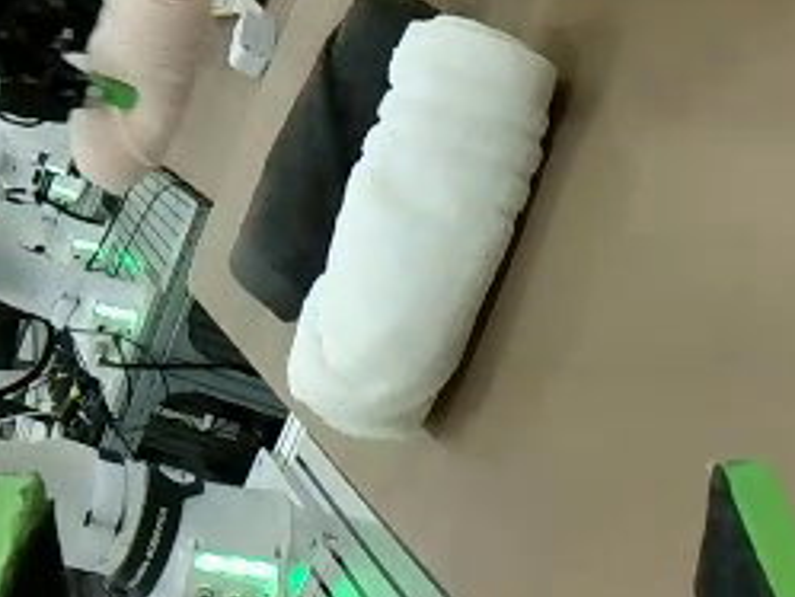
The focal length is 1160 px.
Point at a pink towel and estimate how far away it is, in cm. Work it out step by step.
Pixel: (148, 43)
Edge pixels: (88, 51), (189, 82)
Span in the image = sqrt((189 - 88)^2 + (82 - 51)^2) = 106 px
True span: about 7.8 cm
Distance from the camera = focal length * true span / span in the image = 1160 * 7.8 / 106 = 85.4 cm
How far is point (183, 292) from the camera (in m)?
2.032
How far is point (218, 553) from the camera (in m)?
0.998
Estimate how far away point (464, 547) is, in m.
0.511
